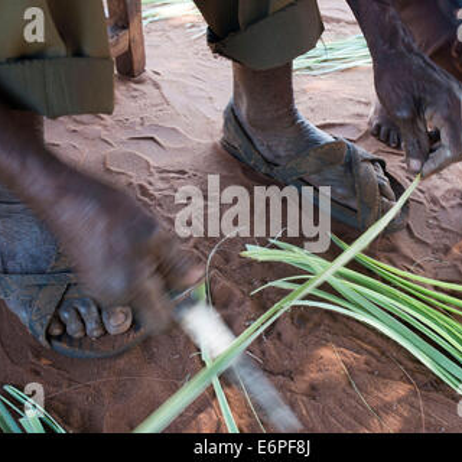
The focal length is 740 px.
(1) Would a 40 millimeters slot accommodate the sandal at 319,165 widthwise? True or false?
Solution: false
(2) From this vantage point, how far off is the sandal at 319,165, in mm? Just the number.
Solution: 935
